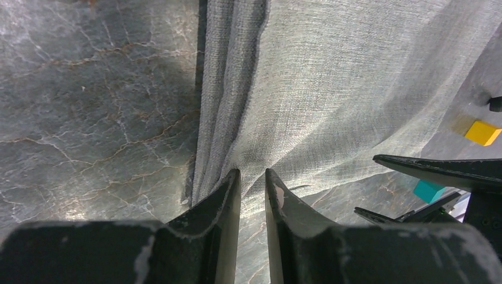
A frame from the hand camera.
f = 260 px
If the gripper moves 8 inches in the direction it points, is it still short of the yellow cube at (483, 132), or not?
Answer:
Nope.
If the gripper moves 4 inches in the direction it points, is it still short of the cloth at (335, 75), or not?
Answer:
Nope.
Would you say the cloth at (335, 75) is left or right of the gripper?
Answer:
Right!
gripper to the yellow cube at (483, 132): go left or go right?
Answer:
Right!
